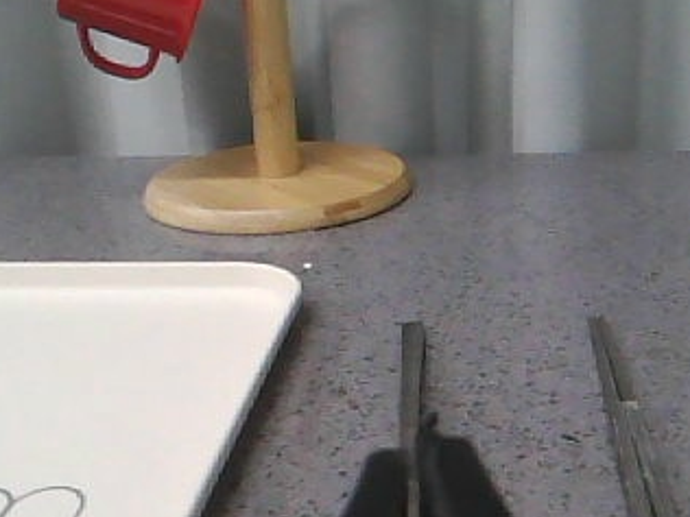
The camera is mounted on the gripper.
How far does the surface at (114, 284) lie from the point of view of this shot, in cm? 47.5 cm
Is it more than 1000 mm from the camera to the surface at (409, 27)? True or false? false
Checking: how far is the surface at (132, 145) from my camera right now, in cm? 72.1 cm
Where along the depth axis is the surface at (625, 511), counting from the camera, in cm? 30.6 cm
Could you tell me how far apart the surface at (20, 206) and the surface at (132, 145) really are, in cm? 12.1 cm
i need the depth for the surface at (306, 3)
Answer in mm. 660 mm
